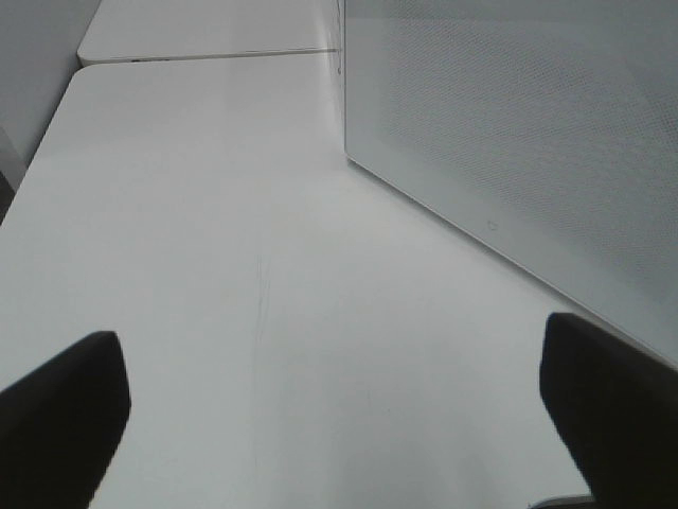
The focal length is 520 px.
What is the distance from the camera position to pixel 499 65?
1.105 feet

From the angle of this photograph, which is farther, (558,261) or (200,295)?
(200,295)

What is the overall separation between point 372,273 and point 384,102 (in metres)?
0.15

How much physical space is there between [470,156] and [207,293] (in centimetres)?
24.9

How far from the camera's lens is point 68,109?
64.4cm

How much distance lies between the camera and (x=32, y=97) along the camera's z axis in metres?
0.61

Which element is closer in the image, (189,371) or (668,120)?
(668,120)

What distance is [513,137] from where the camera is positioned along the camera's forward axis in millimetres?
358

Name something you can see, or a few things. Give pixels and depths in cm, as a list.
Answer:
- counter (213,212): 52.0 cm

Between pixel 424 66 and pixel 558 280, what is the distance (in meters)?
0.19

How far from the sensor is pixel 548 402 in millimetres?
120

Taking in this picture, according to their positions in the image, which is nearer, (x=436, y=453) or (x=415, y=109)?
(x=436, y=453)

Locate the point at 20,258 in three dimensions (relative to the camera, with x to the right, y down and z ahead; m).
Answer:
(-0.293, 0.025, 0.489)

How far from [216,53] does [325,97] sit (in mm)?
184

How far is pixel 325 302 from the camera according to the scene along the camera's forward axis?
0.45 m

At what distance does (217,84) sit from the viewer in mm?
669

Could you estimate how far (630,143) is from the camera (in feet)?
0.96

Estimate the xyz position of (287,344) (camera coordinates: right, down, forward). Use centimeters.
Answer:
(-4.0, 9.1, 42.1)
